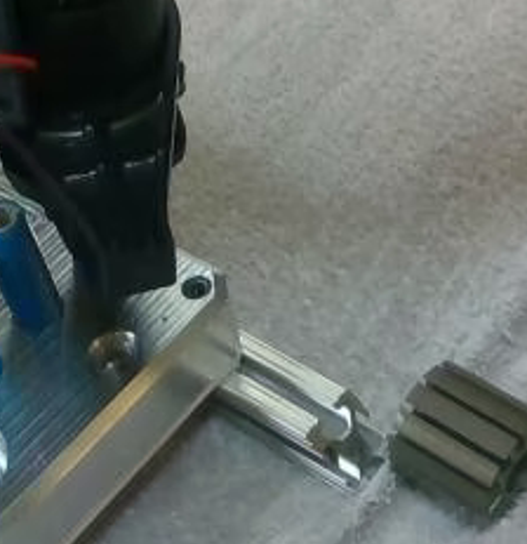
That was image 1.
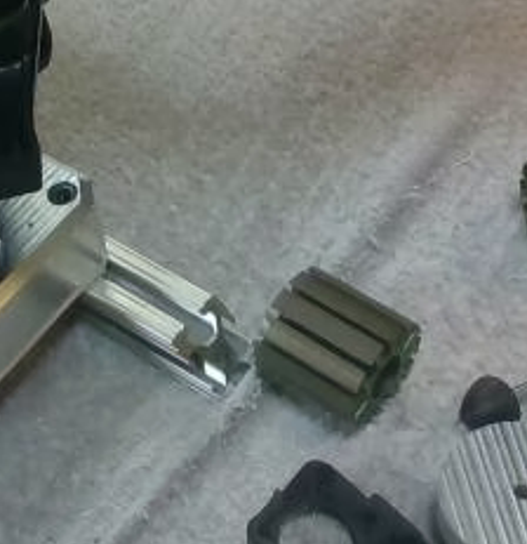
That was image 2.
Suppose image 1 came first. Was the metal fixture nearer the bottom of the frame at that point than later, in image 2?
yes
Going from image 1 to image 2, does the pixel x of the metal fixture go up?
no
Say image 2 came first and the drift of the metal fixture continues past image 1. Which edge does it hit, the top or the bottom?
the bottom
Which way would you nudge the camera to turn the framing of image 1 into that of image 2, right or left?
right
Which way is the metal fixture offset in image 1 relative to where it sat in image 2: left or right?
right
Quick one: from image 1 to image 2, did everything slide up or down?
up
